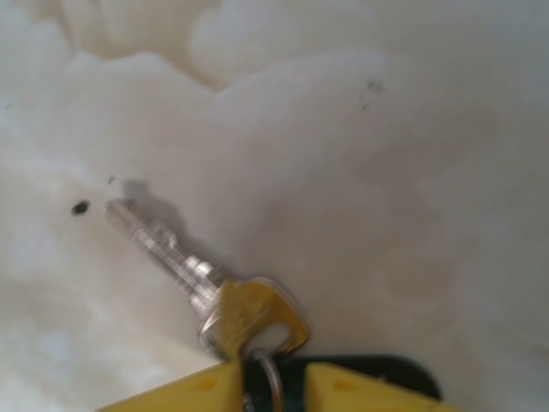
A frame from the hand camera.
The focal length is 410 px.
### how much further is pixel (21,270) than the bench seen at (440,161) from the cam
0.039 metres

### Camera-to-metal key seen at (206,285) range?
0.095 metres

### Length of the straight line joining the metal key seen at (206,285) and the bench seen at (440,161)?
0.057 metres

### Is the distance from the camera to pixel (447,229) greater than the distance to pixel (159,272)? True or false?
false

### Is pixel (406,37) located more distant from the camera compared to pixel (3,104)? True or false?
false

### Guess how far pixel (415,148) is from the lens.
0.075 metres

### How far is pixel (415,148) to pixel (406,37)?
0.019 metres

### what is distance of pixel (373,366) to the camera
0.086 metres

